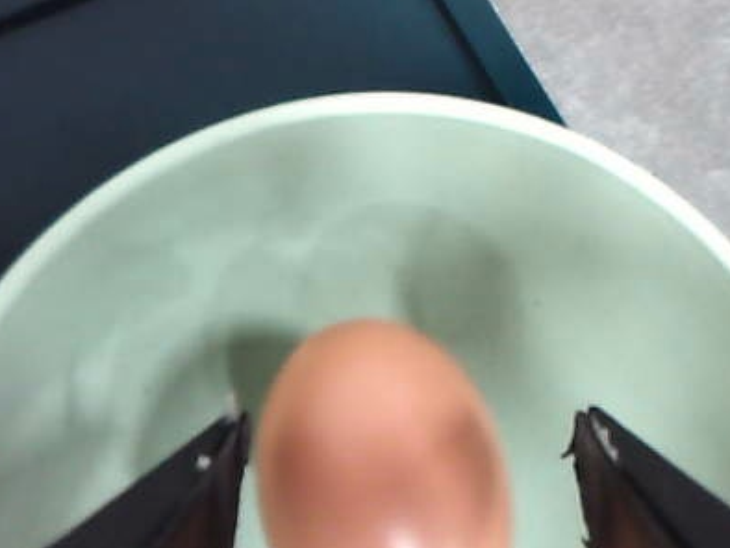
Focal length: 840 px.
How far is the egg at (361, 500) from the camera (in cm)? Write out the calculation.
True size ≈ 3.8 cm
Edge pixels: (264, 523), (502, 468)
Size in the image = √((502 − 264)² + (523 − 468)²) = 244 px
Depth = focal length × true size / size in the image = 840 × 3.8 / 244 = 13.1 cm
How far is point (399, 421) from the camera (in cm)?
12.7
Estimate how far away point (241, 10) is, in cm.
19.4
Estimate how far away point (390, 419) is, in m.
0.13
